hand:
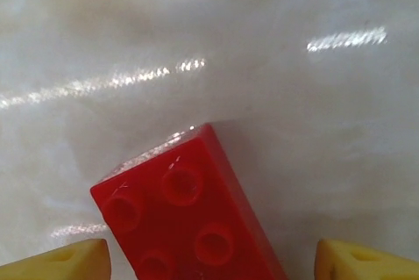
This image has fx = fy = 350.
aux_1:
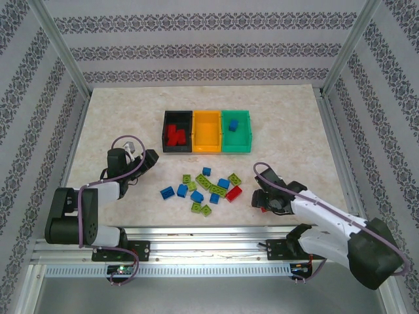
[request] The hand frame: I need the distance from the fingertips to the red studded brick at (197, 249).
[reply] 1.4cm
